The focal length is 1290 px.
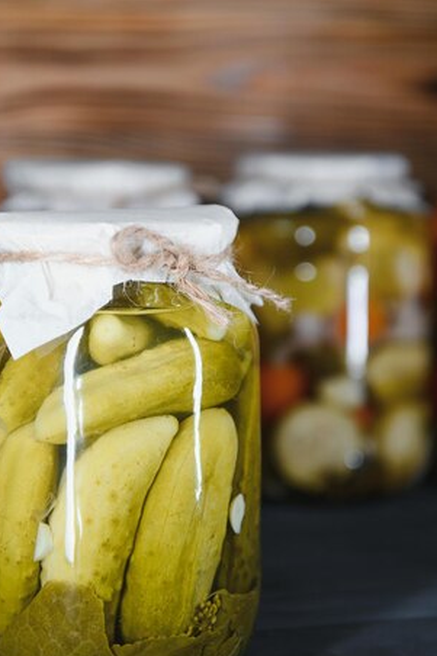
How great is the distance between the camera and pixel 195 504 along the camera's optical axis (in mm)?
651

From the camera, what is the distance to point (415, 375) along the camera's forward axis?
106cm

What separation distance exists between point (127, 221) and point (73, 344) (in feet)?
0.22

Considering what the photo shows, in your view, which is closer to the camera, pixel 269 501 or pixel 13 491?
pixel 13 491

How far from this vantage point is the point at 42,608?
0.64 m

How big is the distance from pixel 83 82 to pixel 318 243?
313mm

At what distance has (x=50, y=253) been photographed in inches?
24.5

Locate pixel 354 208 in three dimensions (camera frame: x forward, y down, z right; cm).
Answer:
(102, -10, 11)

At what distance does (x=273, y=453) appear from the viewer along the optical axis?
3.38 ft

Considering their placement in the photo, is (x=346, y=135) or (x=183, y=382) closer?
(x=183, y=382)

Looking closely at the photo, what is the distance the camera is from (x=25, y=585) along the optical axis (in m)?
0.64

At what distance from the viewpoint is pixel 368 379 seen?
104 cm

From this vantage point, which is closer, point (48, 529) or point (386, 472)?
point (48, 529)

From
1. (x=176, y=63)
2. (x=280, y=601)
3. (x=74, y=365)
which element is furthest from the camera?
(x=176, y=63)

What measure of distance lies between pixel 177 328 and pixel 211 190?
485 mm

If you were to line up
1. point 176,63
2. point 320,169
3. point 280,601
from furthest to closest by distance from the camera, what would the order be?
point 176,63
point 320,169
point 280,601

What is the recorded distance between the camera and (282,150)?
1.23m

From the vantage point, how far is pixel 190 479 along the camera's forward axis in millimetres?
649

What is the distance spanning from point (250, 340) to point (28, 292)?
13 cm

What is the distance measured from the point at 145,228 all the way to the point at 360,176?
0.43 metres

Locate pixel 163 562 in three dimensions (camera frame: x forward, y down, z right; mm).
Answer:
(643, 116, -27)

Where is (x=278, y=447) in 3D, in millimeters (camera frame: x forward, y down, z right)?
(1028, 95, 47)

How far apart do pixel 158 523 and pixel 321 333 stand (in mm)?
412
